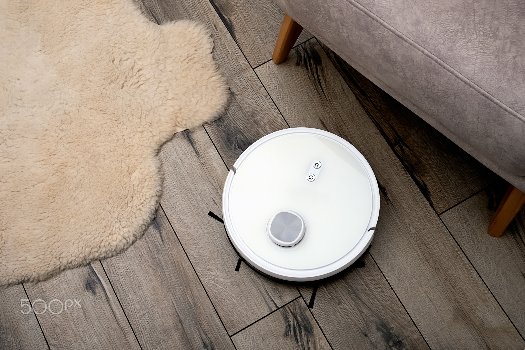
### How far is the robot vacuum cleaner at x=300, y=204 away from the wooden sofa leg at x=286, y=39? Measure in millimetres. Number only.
436

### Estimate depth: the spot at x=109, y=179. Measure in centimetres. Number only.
116.4

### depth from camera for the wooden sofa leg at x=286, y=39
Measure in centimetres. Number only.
117.9

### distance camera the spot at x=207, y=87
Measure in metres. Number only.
1.225

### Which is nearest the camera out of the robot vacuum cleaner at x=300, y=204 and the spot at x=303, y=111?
robot vacuum cleaner at x=300, y=204

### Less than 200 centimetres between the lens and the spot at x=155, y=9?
Yes.

